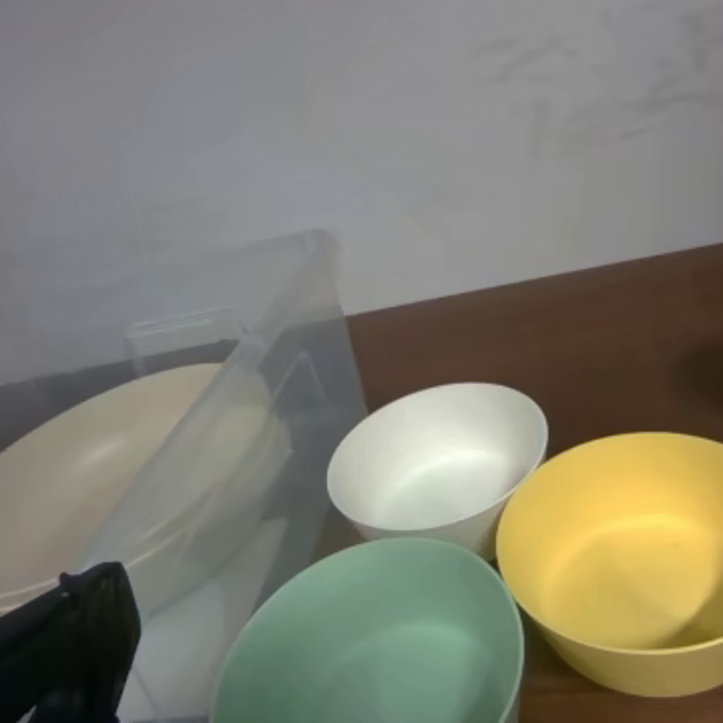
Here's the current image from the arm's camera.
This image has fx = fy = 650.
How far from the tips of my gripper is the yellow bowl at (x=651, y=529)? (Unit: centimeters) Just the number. 24.8
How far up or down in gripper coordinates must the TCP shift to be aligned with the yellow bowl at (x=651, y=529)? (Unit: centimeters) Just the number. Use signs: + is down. 13.6
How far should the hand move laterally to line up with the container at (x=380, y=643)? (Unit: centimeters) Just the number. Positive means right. -3.2
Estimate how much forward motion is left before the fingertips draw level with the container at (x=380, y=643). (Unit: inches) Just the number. 5.7
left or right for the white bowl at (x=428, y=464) left
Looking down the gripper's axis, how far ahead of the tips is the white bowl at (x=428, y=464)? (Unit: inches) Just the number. 10.5
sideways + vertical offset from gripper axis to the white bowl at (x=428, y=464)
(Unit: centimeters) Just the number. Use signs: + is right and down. -1.4, 15.5
